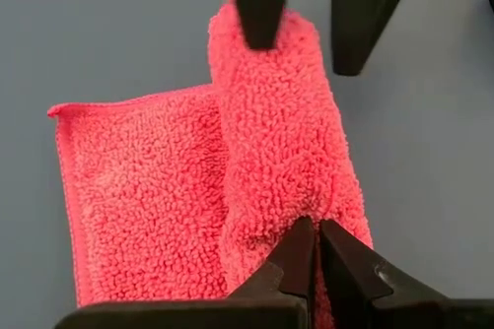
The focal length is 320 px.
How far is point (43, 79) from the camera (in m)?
0.140
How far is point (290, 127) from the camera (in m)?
0.107
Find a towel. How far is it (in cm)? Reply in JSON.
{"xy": [199, 164], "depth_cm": 13.0}
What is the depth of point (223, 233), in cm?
11.0
